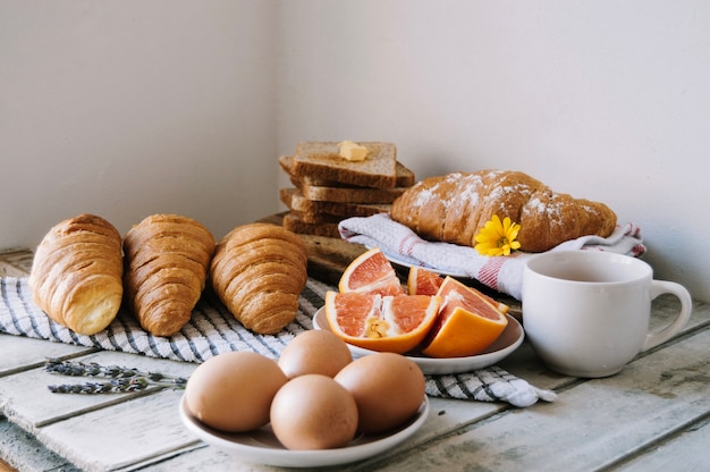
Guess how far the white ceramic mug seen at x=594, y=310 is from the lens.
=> 73.5 cm
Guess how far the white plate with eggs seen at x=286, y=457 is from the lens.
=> 62.8 cm
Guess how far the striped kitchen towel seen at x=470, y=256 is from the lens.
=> 89.1 cm
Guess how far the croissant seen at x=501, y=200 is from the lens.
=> 89.4 cm
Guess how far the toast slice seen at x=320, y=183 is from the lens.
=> 103.8 cm
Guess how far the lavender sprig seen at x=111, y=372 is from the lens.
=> 76.2 cm
